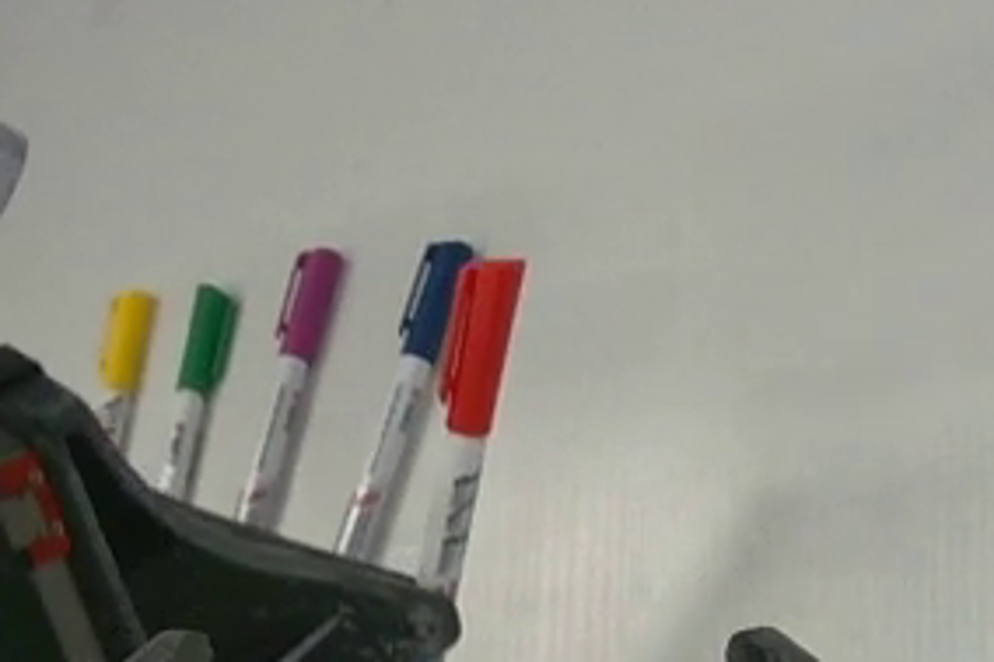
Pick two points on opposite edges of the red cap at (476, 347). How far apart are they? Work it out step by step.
True size ≈ 4.0 cm
Edge pixels: (459, 431), (495, 260)
Apparent size = √((495 − 459)² + (431 − 260)²) = 175 px
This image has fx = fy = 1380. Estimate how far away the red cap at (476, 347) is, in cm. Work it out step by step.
Depth = focal length × true size ÷ apparent size = 1380 × 4.0 ÷ 175 = 31.5 cm
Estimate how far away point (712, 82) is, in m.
0.418
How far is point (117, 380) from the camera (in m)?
0.505
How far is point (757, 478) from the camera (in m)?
0.364
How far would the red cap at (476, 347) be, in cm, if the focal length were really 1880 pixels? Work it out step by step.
Depth = focal length × true size ÷ apparent size = 1880 × 4.0 ÷ 175 = 43.0 cm
